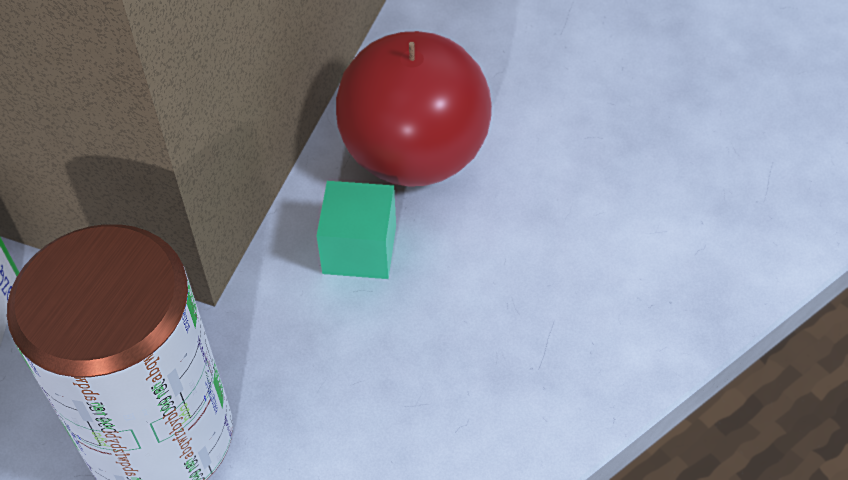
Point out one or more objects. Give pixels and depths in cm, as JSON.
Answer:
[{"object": "can", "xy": [122, 354], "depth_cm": 41.9}]

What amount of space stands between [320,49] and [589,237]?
0.549 feet

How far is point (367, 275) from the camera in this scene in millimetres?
579

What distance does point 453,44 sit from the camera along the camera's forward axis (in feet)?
1.91

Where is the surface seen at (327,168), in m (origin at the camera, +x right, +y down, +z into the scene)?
(-0.050, -0.037, 0.620)

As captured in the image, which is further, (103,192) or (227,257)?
(227,257)

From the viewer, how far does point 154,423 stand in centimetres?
45.7

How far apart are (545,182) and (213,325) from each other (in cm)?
18.4

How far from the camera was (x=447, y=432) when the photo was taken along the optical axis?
533 millimetres

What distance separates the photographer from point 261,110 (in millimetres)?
557

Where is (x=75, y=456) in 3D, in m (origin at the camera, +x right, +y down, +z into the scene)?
(-0.155, 0.096, 0.529)

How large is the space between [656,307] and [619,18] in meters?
0.19

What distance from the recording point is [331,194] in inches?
22.42

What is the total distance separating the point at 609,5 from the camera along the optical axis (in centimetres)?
68.6

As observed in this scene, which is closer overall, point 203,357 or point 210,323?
point 203,357

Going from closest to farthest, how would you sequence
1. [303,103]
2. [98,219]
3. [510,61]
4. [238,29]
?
[238,29] → [98,219] → [303,103] → [510,61]

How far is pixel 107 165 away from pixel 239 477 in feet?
0.48

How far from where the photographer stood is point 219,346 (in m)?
0.56
